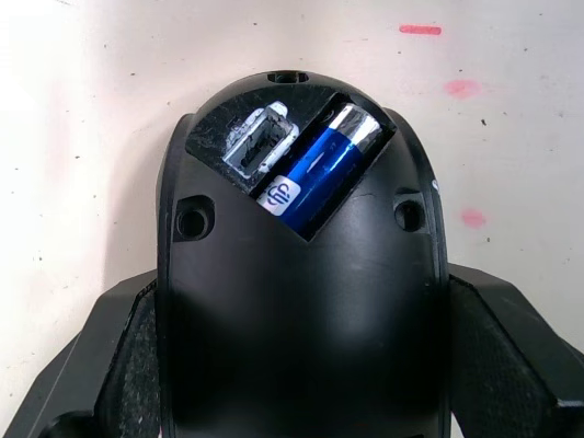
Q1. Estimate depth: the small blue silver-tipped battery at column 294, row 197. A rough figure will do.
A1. 8 cm

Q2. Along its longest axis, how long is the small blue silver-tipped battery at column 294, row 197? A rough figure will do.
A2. 3 cm

